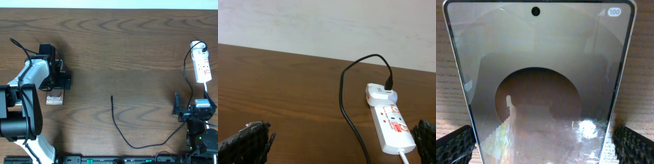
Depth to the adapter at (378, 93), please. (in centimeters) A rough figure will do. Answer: 33 centimeters
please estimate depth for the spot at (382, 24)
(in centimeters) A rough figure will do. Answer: 53 centimeters
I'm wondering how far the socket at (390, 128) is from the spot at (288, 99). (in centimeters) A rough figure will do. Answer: 24 centimeters
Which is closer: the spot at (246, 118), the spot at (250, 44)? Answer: The spot at (246, 118)
